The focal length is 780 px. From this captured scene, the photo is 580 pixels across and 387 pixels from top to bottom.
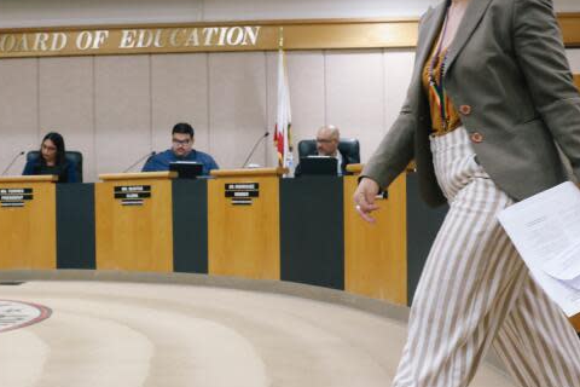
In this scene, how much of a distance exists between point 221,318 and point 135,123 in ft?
15.6

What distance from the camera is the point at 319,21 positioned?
8.71 metres

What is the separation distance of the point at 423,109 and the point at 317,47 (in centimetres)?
708

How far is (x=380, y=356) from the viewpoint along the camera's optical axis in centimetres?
356

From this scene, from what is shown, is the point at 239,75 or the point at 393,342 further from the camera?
the point at 239,75

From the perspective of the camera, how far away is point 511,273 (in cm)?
167

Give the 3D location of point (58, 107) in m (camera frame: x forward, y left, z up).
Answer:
(8.84, 2.64, 0.99)

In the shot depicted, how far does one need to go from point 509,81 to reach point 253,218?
14.7ft

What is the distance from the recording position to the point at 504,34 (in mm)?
1626

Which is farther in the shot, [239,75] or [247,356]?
[239,75]

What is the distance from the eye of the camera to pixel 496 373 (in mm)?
3209

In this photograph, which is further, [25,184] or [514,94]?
[25,184]

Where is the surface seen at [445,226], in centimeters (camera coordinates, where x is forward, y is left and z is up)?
(167, -33, -7)

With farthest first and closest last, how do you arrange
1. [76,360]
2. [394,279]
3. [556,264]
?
[394,279], [76,360], [556,264]

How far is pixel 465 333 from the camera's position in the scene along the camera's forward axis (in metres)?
1.61

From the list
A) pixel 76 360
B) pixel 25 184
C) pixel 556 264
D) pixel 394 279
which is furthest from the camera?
pixel 25 184

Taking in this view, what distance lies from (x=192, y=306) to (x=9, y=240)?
2612 mm

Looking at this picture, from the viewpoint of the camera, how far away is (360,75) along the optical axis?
882 cm

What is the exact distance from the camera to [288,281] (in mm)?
5771

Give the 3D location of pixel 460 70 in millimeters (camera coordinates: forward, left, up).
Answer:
(1632, -353, 254)

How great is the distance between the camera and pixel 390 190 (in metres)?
4.72

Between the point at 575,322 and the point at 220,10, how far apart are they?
684 centimetres

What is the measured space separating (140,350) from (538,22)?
2.58m
